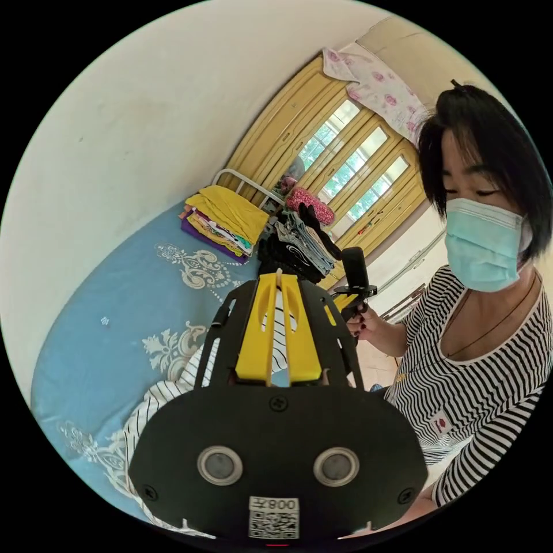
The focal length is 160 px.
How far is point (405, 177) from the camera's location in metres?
1.056

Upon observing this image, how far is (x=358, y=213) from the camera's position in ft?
4.639

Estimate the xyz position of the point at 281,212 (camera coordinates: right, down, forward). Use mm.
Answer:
(18, -485, 1084)

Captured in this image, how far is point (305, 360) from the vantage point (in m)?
0.067

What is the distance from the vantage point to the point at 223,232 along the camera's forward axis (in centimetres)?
68.2

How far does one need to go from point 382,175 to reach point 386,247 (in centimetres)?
75.7

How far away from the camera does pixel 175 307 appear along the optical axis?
1.419 ft

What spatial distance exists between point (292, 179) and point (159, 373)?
1547mm

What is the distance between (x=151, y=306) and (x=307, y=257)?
0.724m

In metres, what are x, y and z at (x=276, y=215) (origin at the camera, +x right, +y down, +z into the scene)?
(-0.014, -0.447, 1.058)

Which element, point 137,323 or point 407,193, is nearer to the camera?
point 137,323

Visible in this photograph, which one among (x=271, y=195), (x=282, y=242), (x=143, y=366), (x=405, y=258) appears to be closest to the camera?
(x=143, y=366)

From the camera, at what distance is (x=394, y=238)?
143.7 centimetres

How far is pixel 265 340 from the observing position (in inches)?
2.98

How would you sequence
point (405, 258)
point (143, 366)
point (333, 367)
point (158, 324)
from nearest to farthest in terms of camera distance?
point (333, 367), point (143, 366), point (158, 324), point (405, 258)

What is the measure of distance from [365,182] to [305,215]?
0.911m

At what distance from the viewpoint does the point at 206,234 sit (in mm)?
663

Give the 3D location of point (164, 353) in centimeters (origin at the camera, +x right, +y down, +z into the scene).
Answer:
(-29.4, 18.7, 33.2)

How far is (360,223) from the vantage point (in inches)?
55.32

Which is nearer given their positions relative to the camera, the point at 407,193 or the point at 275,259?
the point at 275,259

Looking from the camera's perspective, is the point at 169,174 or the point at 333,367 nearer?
the point at 333,367

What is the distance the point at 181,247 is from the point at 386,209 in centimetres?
168.4

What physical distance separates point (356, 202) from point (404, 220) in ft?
2.026
